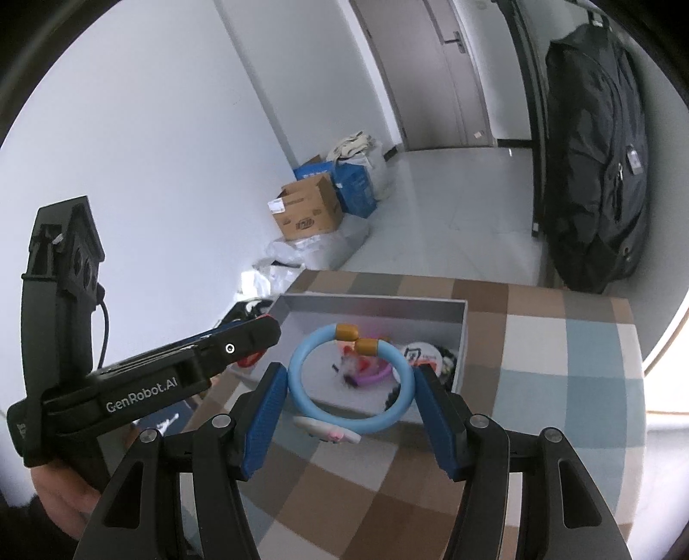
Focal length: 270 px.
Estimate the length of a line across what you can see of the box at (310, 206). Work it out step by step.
Actual size: about 29.0 cm
Endpoints: (275, 220), (337, 197)
Size in the image = sqrt((337 - 275)^2 + (220 - 197)^2) = 66 px
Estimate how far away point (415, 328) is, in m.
0.220
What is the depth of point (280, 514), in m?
0.155
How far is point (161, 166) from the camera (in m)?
0.693
